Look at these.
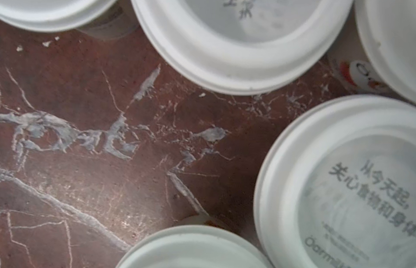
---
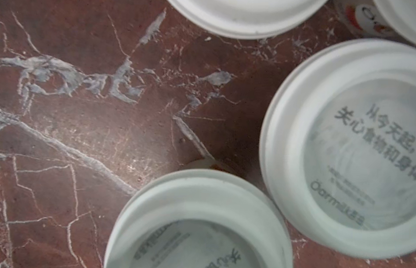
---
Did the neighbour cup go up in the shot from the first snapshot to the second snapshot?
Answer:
Yes
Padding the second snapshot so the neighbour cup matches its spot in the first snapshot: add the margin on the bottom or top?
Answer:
Top
